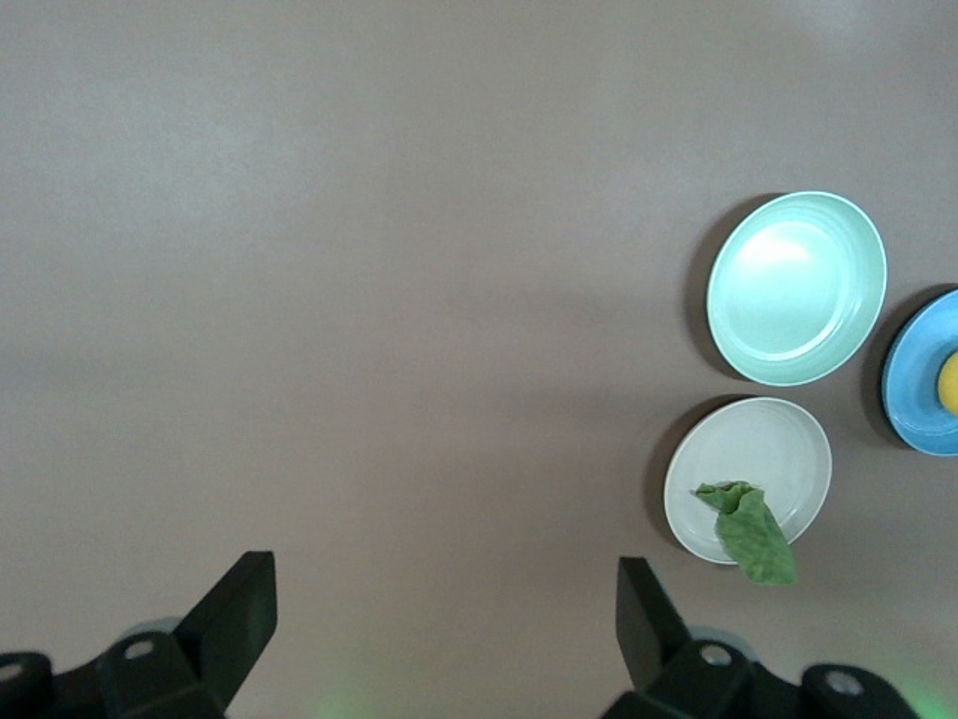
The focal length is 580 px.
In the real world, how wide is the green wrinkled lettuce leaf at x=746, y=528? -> about 0.064 metres
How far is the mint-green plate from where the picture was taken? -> about 0.601 metres
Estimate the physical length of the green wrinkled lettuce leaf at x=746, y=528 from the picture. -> about 0.122 metres
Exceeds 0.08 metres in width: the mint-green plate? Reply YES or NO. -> YES
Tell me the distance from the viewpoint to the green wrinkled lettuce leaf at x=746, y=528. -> about 0.642 metres
